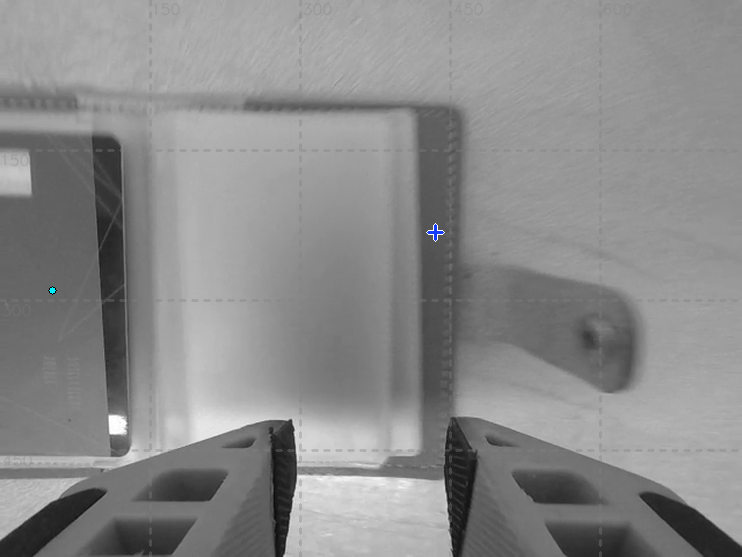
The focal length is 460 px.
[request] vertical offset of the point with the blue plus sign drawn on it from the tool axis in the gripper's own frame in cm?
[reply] Up: 2.5 cm.
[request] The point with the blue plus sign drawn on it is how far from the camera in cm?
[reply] 12.9 cm.
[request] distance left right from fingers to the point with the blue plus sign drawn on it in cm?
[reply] Right: 1.8 cm.
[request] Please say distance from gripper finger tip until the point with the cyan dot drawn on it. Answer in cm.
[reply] 9.3 cm.
